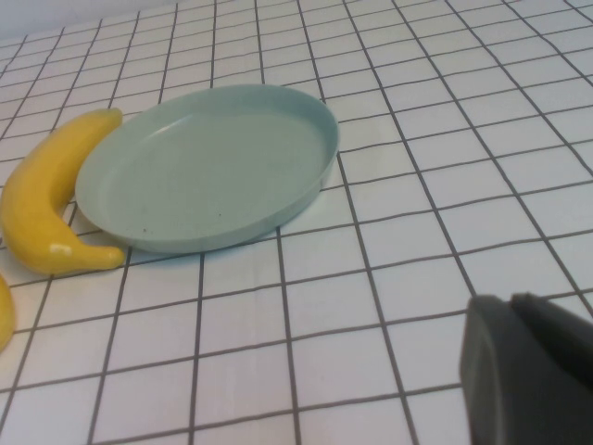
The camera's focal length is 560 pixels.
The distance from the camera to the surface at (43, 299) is 345 millimeters.
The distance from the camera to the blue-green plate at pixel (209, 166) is 422 millimeters.
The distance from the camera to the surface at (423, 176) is 377 millimeters.
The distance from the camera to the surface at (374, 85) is 484 millimeters.
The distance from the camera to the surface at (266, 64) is 552 millimeters.
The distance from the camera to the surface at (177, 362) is 292 millimeters.
